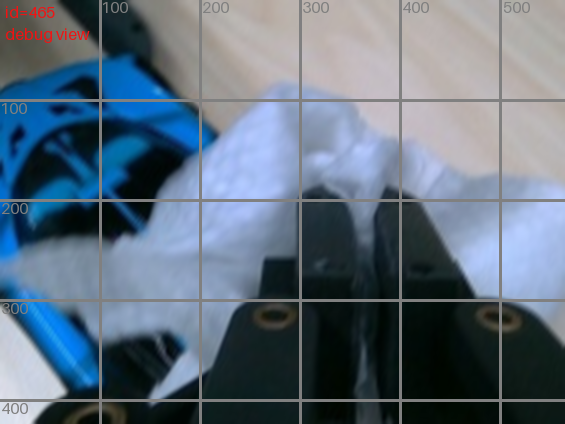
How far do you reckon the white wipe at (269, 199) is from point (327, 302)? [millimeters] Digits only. 26
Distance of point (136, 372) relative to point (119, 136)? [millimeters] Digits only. 68
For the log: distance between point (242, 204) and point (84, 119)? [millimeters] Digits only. 73
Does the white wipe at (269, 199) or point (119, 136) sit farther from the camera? point (119, 136)
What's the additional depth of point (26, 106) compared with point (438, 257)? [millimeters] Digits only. 77
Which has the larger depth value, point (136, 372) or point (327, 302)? point (136, 372)
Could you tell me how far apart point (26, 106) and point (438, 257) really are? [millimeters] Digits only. 124
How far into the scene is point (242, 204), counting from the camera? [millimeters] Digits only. 92
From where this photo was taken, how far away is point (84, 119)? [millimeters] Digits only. 144
